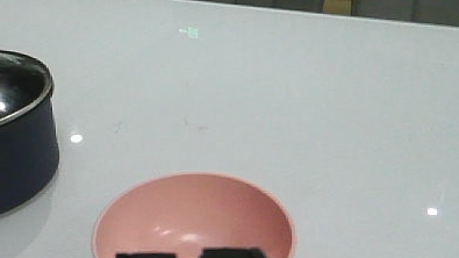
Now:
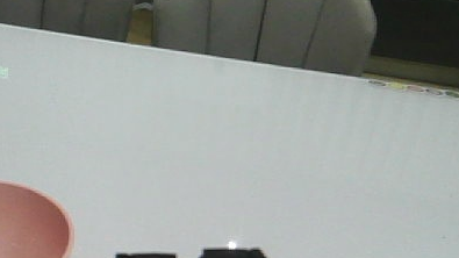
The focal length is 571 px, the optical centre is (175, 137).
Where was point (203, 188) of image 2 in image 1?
[419, 181]
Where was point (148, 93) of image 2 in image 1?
[353, 72]
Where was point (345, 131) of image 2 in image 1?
out of view
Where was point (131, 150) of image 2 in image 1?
[338, 136]
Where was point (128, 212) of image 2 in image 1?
[338, 203]
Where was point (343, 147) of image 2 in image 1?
out of view
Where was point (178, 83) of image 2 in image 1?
[385, 59]
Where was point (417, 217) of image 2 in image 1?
out of view
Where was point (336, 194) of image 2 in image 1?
out of view
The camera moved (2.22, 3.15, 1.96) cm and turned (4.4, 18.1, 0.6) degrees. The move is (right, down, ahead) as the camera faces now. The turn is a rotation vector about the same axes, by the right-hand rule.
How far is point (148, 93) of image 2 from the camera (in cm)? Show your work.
Same point in image 1: (353, 72)
Lens distortion: small
Corrected for the turn = (353, 72) rotated by (-4.4, -18.1, -0.6) degrees = (166, 118)
Parallax in y = 118 - 93 = 25 px
Pixels from centre = 118 - 137 = -19 px
Depth = (focal length × move down - pixels from centre × move ahead) / parallax = (571 × 3.15 - (-19) × 1.96) / 25 = (1798.65 - (-37.24)) / 25 = 1835.89 / 25 = 73.4 cm
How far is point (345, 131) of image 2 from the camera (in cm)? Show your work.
Same point in image 1: out of view, so can't triangulate
Depth by eye ≈ 70.3 cm
